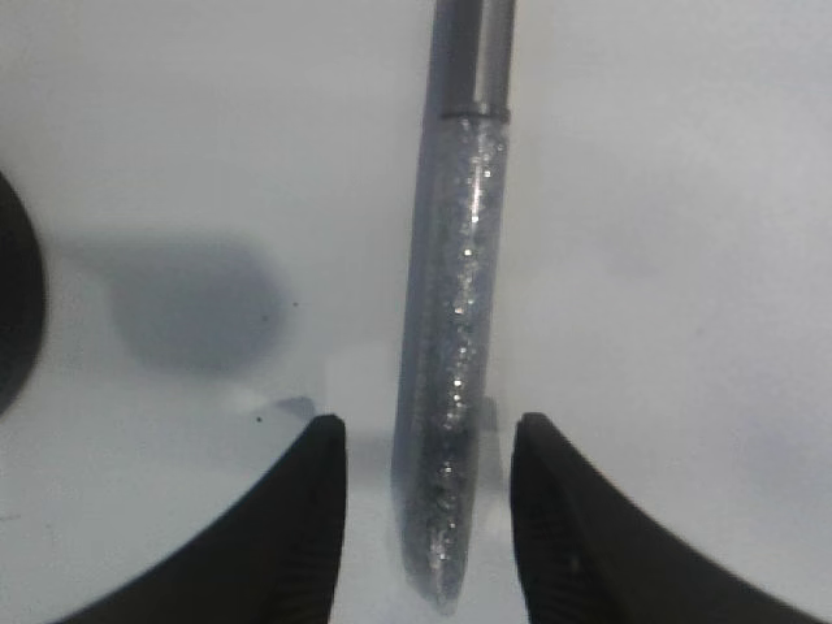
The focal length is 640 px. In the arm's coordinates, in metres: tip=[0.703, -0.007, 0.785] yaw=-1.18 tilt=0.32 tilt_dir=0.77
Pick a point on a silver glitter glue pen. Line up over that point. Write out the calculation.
Silver glitter glue pen: at (455, 338)
Spot straight below the gripper: (433, 441)
Gap right in the picture ≈ 0.004 m
Gap up in the picture ≈ 0.021 m
Picture right, in the arm's axes = (cos(yaw), sin(yaw)) = (cos(-1.18), sin(-1.18)) = (0.381, -0.925)
Picture up, in the arm's axes = (-sin(yaw), cos(yaw)) = (0.925, 0.381)
Move = gap right × picture right + gap up × picture up = 0.004 × (0.381, -0.925) + 0.021 × (0.925, 0.381) = (0.021, 0.004) m
New position = tip + move = (0.703, -0.007) + (0.021, 0.004) = (0.724, -0.003) m
Distance to move = √(0.021² + 0.004²) = 0.021 m
Lined up already (within 0.02 m)? 0.021 ≥ 0.02, so no
